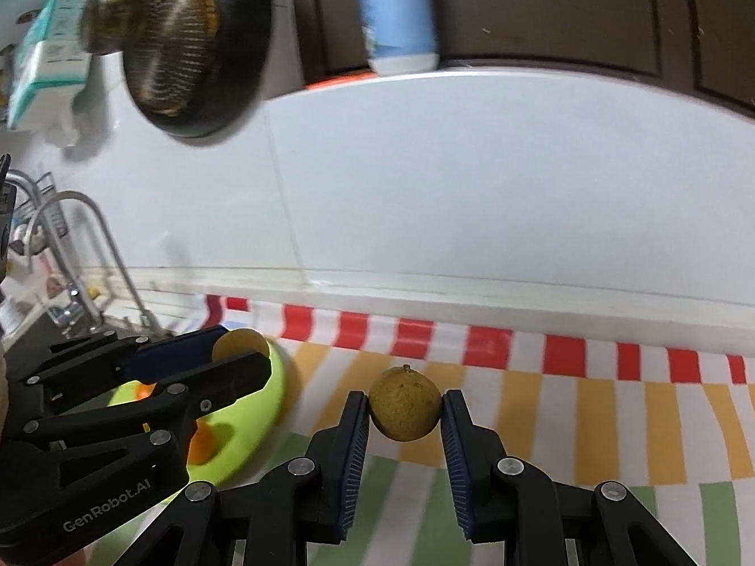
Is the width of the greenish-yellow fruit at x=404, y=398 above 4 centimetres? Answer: no
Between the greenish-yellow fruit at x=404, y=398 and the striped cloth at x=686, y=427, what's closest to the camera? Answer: the greenish-yellow fruit
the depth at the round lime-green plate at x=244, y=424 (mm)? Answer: 263 millimetres
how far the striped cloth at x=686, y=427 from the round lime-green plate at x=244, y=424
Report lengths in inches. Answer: 15.1 inches
